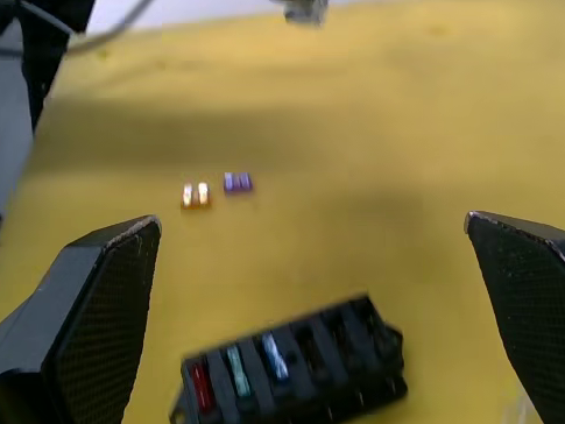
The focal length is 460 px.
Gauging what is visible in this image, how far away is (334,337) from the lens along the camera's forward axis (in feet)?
0.652

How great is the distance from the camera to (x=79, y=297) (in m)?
0.065

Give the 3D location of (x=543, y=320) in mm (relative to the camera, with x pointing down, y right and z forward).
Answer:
(18, 44, 78)

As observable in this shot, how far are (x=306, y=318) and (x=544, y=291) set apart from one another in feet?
0.444

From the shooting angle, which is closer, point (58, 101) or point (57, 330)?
point (57, 330)

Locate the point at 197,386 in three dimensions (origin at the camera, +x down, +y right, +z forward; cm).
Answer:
(6.9, -3.4, 18.2)

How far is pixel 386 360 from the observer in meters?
0.192

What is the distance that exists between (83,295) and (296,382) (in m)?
0.136

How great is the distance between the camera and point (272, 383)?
18.3 cm

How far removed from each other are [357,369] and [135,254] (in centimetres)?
12.8

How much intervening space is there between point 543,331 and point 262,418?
0.417 feet

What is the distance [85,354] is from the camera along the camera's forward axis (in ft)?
0.213

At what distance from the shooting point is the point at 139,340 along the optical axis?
0.296 ft

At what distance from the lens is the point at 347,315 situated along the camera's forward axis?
0.669ft

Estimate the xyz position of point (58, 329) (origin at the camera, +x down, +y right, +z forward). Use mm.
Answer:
(16, -30, 60)

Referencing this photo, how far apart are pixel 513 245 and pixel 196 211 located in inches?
8.78

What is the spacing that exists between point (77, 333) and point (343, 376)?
0.472 ft

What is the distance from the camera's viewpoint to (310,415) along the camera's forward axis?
19.1 cm

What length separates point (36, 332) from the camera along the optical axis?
60mm
